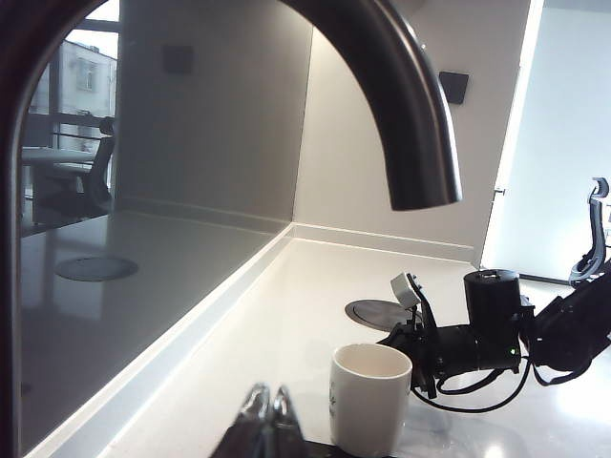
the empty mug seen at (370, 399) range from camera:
0.44 m.
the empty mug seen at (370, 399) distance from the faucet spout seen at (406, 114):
0.37 m.
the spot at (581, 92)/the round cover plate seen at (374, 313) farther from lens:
The spot at (581, 92).
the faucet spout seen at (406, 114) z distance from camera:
0.14 m.
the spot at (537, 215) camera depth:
3.52 m.
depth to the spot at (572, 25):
3.22 m.
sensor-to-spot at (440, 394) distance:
0.59 m.
